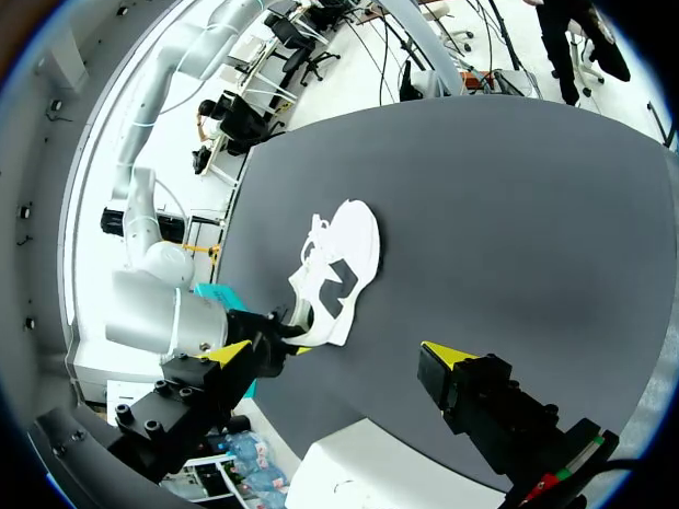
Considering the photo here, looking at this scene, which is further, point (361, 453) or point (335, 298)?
point (335, 298)

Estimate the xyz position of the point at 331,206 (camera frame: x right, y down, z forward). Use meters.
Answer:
(-0.020, -0.116, 0.550)

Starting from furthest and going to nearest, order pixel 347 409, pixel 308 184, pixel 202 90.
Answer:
pixel 202 90 > pixel 308 184 > pixel 347 409

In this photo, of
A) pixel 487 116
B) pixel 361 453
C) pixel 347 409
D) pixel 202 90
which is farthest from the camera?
pixel 202 90

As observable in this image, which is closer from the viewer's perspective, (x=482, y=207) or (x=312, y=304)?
(x=482, y=207)

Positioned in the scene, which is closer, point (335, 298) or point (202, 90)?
point (335, 298)

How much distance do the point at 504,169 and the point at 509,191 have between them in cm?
4.0

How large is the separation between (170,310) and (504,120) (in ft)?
1.96

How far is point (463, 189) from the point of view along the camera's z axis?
33.4cm

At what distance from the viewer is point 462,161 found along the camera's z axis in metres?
0.34

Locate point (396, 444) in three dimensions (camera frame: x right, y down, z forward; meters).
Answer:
(0.103, 0.337, 0.298)

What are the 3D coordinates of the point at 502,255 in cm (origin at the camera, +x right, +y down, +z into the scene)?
(23.8, 0.1, 27.8)

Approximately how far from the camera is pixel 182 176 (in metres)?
2.44

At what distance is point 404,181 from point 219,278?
0.98 m

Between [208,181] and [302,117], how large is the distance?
154.6 cm

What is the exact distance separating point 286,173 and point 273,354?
615mm

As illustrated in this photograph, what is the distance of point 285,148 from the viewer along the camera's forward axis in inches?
31.28

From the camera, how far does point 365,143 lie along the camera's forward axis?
509mm

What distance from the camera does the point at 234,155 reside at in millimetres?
2809

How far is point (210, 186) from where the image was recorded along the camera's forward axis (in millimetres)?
2776

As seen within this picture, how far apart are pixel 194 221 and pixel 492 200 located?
3.16 metres

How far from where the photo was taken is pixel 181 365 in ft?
0.21

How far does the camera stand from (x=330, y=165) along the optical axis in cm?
58.2
